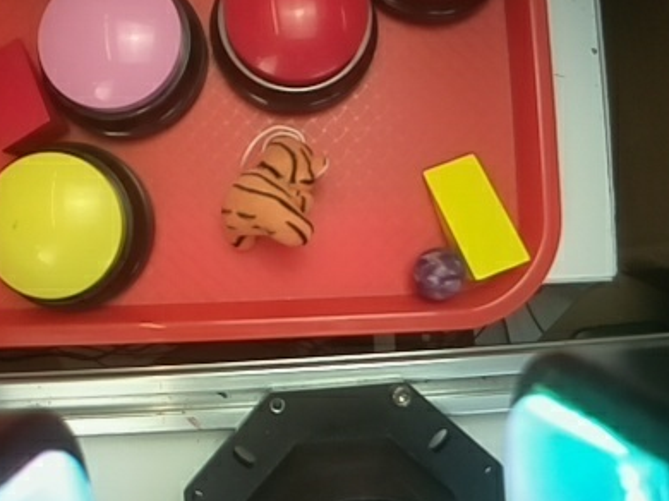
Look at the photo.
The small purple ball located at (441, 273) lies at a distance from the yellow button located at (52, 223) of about 0.19 meters.
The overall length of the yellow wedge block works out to 0.06 meters.
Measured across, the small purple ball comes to 0.03 meters.
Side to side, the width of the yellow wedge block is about 0.03 meters.
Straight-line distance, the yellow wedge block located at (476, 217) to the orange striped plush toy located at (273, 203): 0.11 meters.
